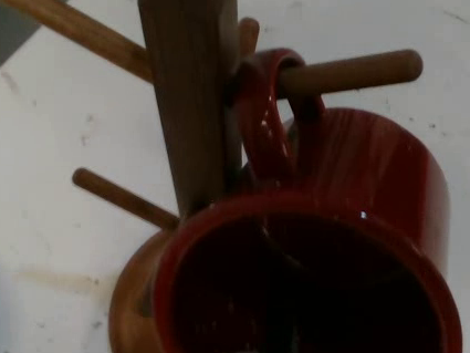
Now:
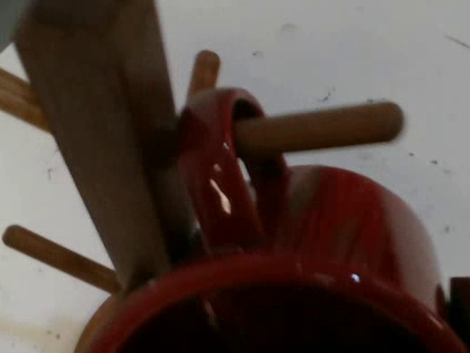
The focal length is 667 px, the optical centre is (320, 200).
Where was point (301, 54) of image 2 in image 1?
[308, 30]
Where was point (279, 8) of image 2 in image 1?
out of view
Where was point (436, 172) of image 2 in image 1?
[434, 134]
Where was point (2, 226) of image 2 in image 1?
[42, 187]
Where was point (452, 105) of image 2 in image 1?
[449, 74]
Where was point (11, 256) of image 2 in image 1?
[51, 213]
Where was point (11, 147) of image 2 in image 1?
[47, 117]
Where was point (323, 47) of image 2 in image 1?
[329, 22]
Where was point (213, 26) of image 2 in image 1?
hidden
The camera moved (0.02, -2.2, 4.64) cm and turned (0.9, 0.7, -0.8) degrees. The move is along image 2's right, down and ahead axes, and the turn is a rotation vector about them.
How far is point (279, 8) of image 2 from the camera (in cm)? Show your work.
Match in image 1: out of view, so can't triangulate
Depth by eye ≈ 56.0 cm
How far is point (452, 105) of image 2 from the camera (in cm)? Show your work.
Match in image 1: (449, 74)
Lens distortion: small
Corrected for the turn = (449, 74) rotated by (-0.9, -0.7, 0.8) degrees = (442, 87)
Shift in y = 87 − 105 = -18 px
Pixels from centre = 87 − 200 = -113 px
Depth = (focal length × move down − pixels from centre × move ahead) ÷ shift = (667 × (-2.2) − (-113) × 4.64) ÷ (-18) = (-1467.4 − (-524.32)) ÷ (-18) = -943.08 ÷ (-18) = 52.4 cm
